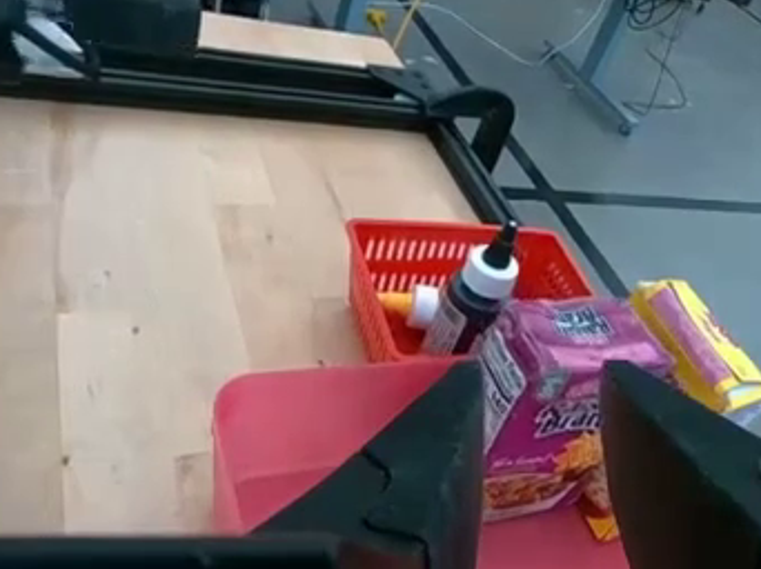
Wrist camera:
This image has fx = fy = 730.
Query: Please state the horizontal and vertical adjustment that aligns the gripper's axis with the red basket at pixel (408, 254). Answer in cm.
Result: Left 4.9 centimeters / down 9.8 centimeters.
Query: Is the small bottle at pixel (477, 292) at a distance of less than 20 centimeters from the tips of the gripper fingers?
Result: No.
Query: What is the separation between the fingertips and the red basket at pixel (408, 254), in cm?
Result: 35.0 centimeters.
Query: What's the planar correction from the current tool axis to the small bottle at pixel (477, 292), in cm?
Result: Left 0.7 centimeters / down 8.9 centimeters.
